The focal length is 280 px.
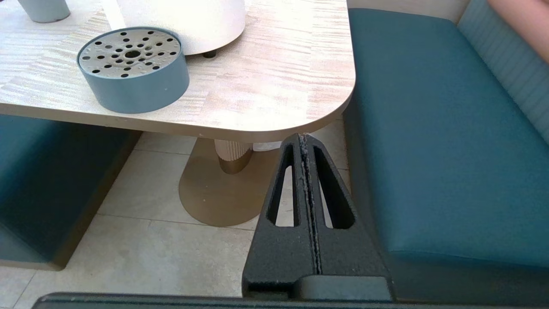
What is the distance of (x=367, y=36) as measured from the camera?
109.9cm

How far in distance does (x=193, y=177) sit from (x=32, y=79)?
712mm

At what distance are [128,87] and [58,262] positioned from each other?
80.2 centimetres

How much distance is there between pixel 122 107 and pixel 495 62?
4.289 ft

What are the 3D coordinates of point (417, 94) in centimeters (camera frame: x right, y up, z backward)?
(43.6, 18.8, -84.6)

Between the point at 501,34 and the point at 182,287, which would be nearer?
the point at 182,287

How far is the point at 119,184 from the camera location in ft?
3.437

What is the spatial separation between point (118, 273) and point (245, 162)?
1.809 ft

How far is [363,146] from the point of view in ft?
2.481

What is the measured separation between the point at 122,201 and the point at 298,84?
35.16 inches

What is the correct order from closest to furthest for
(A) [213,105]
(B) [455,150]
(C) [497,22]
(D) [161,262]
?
1. (A) [213,105]
2. (B) [455,150]
3. (D) [161,262]
4. (C) [497,22]

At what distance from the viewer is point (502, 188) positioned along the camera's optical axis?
0.624 metres

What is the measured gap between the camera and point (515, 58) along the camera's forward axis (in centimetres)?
96.6

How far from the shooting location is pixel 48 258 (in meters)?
0.771

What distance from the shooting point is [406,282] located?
0.635 m

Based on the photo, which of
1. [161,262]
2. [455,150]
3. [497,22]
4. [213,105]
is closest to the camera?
[213,105]

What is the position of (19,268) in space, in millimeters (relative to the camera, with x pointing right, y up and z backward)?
(-792, -346, -846)

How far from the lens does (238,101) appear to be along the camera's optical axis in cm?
35.2

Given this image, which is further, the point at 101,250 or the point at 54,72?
the point at 101,250

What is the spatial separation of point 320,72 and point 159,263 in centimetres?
77.7

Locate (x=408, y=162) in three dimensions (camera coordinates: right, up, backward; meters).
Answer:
(0.319, -0.015, -0.662)

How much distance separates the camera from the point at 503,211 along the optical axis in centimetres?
58.4

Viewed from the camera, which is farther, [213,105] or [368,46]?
[368,46]
